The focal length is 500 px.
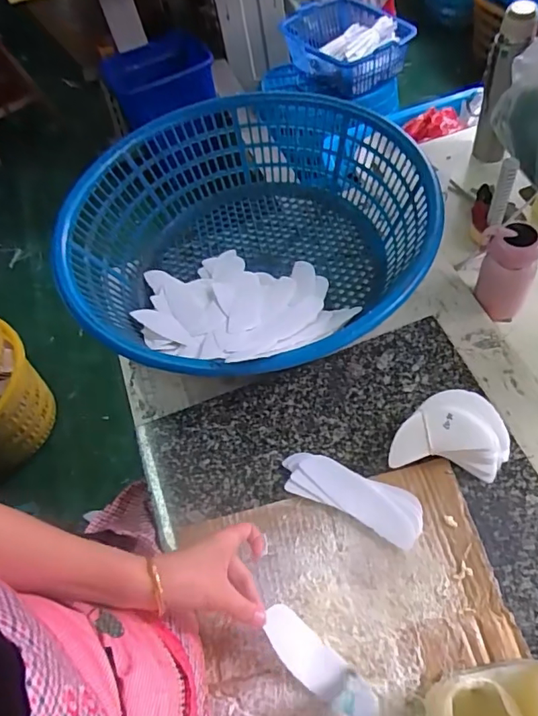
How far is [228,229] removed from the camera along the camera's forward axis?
0.876 meters

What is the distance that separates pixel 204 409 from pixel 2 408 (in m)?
0.957

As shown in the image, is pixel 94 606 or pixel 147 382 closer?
pixel 94 606

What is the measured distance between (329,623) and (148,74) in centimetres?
189.7

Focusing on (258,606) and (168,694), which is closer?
(168,694)

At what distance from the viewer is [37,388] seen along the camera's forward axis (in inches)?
61.63

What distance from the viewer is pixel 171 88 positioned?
185.2 centimetres

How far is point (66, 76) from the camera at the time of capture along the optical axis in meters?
2.465

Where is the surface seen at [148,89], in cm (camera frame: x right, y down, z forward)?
(-39.9, -90.8, 185.7)

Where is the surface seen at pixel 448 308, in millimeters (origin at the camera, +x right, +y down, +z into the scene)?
(268, -71, 730)

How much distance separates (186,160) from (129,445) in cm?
96.5

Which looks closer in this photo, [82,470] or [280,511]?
[280,511]

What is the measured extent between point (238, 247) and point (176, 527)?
458 millimetres

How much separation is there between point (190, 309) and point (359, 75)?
147.5 cm

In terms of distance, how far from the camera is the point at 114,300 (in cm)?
74.6

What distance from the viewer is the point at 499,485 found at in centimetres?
56.6

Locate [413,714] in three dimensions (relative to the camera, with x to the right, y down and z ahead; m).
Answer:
(0.141, 0.348, 0.454)

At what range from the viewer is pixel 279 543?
0.567 meters

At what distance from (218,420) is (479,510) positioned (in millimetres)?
345

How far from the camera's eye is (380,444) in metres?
0.620

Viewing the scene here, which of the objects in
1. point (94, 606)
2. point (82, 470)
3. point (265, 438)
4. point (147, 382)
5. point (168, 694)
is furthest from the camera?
point (82, 470)

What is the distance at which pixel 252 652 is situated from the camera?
1.674 feet

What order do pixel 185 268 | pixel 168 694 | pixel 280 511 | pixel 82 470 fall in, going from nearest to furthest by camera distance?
pixel 168 694
pixel 280 511
pixel 185 268
pixel 82 470
